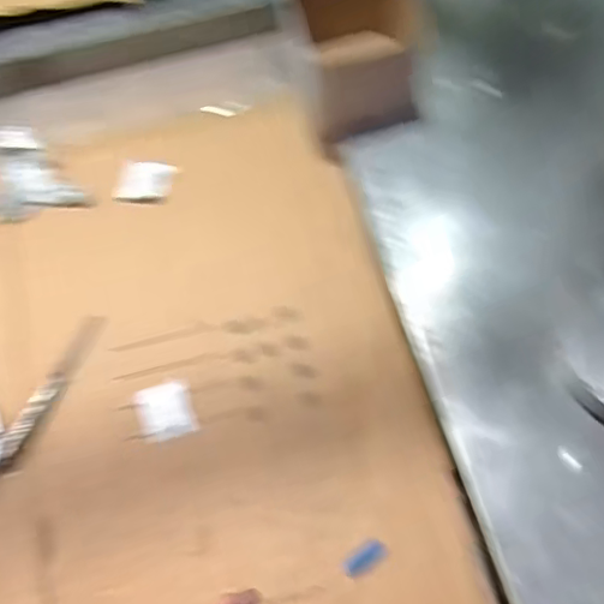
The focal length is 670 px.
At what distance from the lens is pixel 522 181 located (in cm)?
73.4

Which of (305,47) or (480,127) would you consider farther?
(480,127)

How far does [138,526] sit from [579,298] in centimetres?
49.8

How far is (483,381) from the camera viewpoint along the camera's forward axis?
2.207 feet

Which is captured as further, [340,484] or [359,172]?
[359,172]

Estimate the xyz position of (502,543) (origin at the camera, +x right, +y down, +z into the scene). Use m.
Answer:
(0.186, 0.224, 0.611)

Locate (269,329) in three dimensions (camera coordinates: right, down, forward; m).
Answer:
(-0.035, 0.030, 0.712)

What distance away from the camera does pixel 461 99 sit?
75.8cm

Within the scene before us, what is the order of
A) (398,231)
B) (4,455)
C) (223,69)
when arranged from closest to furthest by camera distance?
(4,455)
(398,231)
(223,69)

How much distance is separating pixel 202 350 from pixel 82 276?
16.0 cm

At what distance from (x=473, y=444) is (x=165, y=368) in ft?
1.062

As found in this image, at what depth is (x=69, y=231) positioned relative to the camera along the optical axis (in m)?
0.753

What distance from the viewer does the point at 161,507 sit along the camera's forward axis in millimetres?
654

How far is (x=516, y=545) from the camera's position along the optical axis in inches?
24.00

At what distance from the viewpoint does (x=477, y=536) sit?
63.0 centimetres

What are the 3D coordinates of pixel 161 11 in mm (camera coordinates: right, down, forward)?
(-166, -344, 802)

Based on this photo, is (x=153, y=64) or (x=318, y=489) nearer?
(x=318, y=489)

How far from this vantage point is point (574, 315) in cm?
67.2

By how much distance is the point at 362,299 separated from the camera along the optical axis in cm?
71.1

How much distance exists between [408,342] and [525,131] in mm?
276

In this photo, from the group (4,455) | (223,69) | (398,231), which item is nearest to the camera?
(4,455)

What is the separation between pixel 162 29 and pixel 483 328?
1.688 feet

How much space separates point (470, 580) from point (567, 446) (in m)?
0.160
